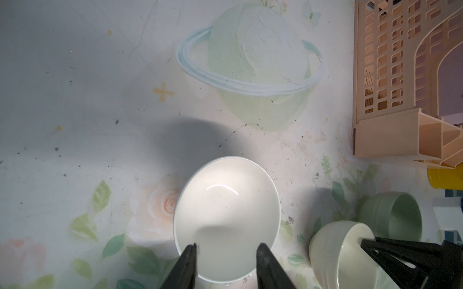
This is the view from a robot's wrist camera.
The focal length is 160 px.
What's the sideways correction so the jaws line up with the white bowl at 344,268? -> Right 7.9 in
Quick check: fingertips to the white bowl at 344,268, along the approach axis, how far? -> 3.9 in
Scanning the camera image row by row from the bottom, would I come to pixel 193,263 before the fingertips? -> Yes
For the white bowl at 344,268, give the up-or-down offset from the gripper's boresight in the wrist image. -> Down 7.7 in
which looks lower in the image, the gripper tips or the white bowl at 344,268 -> The white bowl at 344,268
